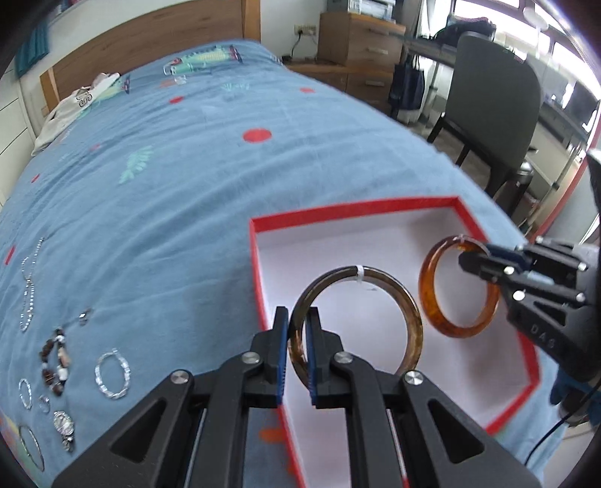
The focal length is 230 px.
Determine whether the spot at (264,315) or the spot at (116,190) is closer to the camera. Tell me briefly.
Looks like the spot at (264,315).

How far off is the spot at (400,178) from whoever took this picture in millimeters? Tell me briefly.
Around 255 mm.

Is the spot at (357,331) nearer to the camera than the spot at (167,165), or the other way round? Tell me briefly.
The spot at (357,331) is the nearer one.

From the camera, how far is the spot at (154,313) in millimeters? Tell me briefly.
The depth is 154 mm.

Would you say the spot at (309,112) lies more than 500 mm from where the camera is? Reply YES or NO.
NO

